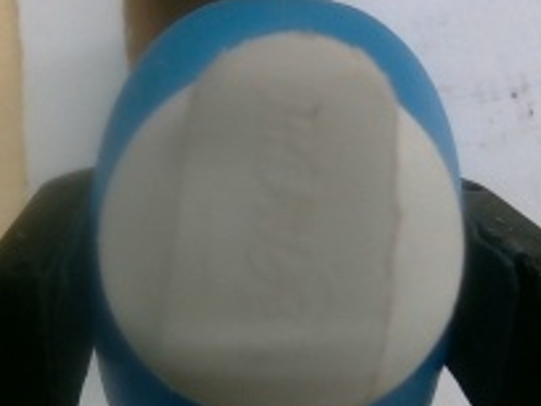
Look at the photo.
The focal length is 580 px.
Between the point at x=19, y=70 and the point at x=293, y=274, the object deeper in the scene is the point at x=19, y=70.
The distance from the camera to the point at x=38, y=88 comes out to 445 millimeters.
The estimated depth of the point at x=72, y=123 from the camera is 442 millimeters.
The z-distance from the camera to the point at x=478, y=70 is 436 millimeters.
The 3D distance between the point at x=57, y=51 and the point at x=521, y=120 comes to 356 millimeters.
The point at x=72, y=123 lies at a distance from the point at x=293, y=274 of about 411 millimeters.
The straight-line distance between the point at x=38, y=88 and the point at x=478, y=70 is 337 millimeters.
